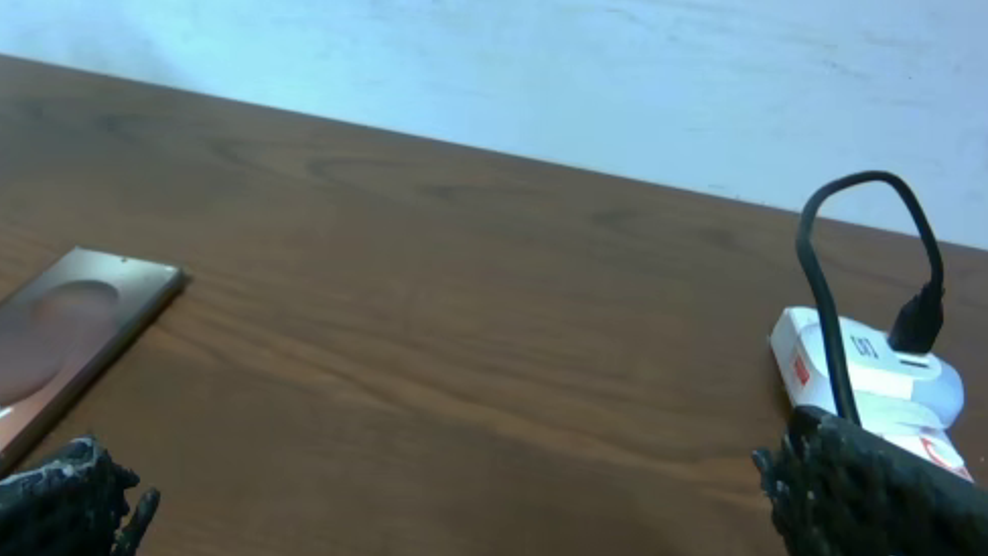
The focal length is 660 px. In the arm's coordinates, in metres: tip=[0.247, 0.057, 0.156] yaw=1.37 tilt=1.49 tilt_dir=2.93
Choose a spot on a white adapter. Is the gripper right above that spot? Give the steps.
White adapter: pixel (907, 388)
Spot straight below the gripper: below the picture
Gap right in the picture ≈ 0.227 m
Gap up in the picture ≈ 0.159 m
Picture right, in the arm's axes = (cos(yaw), sin(yaw)) = (cos(1.37), sin(1.37)) = (0.199, 0.980)
Picture up, in the arm's axes = (-sin(yaw), cos(yaw)) = (-0.980, 0.199)
Move = gap right · picture right + gap up · picture up = 0.227 · (0.199, 0.980) + 0.159 · (-0.980, 0.199) = (-0.111, 0.254) m
Goal = tip + move = (0.247, 0.057) + (-0.111, 0.254) = (0.136, 0.311) m
Distance to move = √((-0.111)² + 0.254²) = 0.277 m
Lined up (within 0.02 m)? 0.277 ≥ 0.02, so no
